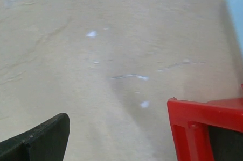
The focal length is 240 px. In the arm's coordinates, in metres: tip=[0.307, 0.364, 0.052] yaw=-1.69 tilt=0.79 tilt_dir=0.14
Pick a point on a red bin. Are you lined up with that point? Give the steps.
Red bin: pixel (187, 137)
Where the gripper would land if it went straight down: (150, 104)
Error right in the picture: about 0.032 m
Error up in the picture: about -0.009 m
Picture right, in the arm's axes = (cos(yaw), sin(yaw)) = (cos(-1.69), sin(-1.69)) = (-0.119, -0.993)
Picture up, in the arm's axes = (-sin(yaw), cos(yaw)) = (0.993, -0.119)
Move = error right * picture right + error up * picture up = 0.032 * (-0.119, -0.993) + (-0.009) * (0.993, -0.119) = (-0.013, -0.031) m
Goal = tip + move = (0.307, 0.364) + (-0.013, -0.031) = (0.294, 0.333) m
Length of the move = sqrt((-0.013)^2 + (-0.031)^2) = 0.034 m
Lined up (within 0.02 m)? 0.034 >= 0.02, so no
